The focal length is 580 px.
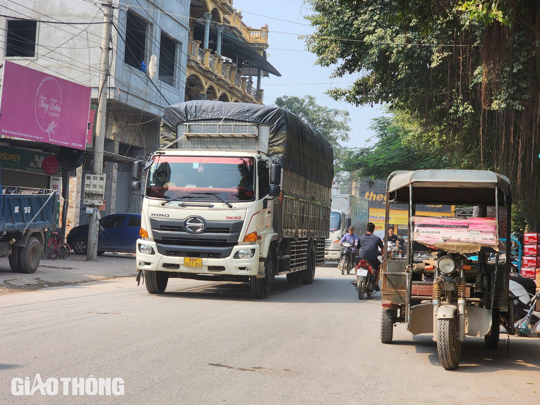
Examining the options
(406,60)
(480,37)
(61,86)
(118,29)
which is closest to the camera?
(480,37)

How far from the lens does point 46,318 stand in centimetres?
812

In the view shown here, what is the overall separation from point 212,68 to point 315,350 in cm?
2660

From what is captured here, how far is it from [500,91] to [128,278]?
10.5m

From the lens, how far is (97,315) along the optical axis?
28.1ft

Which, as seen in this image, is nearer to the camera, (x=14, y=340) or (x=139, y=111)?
(x=14, y=340)

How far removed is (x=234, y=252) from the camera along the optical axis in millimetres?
10784

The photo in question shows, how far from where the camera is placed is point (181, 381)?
16.4 feet

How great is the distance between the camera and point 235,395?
4.69 metres

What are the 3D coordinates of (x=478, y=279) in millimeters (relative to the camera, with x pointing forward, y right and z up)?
(6808, 2449, -902)

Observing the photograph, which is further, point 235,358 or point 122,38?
point 122,38

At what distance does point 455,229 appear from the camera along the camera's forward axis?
6.59 m

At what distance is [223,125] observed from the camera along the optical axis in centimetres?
1233

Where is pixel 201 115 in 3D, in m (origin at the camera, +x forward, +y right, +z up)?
(12.57, -1.49, 1.88)

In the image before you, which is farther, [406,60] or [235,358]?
[406,60]

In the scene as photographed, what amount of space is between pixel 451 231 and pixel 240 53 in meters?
32.5

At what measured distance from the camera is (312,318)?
9495 millimetres

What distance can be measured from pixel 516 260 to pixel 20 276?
12444mm

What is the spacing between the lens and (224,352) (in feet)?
20.8

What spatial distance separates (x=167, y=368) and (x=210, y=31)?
30.9 m

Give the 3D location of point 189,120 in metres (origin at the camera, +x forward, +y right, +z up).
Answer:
(12.62, -1.76, 1.78)

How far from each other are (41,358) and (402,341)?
4.71 metres

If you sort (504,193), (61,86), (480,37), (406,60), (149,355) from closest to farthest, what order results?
1. (149,355)
2. (504,193)
3. (480,37)
4. (406,60)
5. (61,86)
